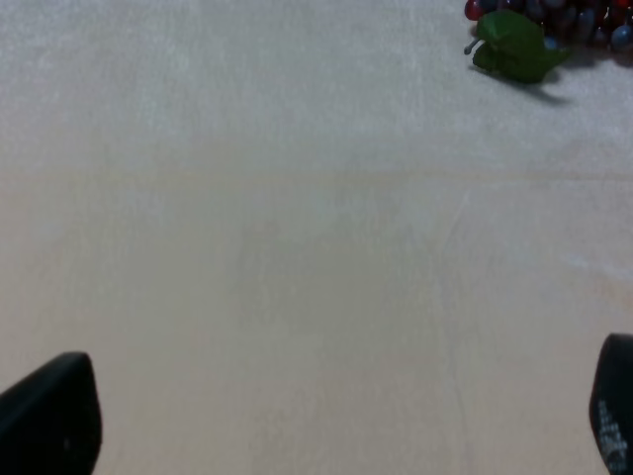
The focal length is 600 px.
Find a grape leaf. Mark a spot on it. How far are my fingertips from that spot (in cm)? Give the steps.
Where the fingertips would meet: pixel (338, 387), depth: about 12.4 cm
Grape leaf: pixel (516, 47), depth: about 43.6 cm
Ahead = object depth - fingertip depth = 43.6 - 12.4 = 31.2 cm
Right of the fingertips: about 13.7 cm
Down from the fingertips: about -16.9 cm
Distance = sqrt(ahead^2 + right^2 + down^2) = sqrt(31.2^2 + 13.7^2 + (-16.9)^2) = 38.0 cm
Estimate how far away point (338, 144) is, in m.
0.435
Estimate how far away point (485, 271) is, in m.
0.376
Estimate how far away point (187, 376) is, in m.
0.331
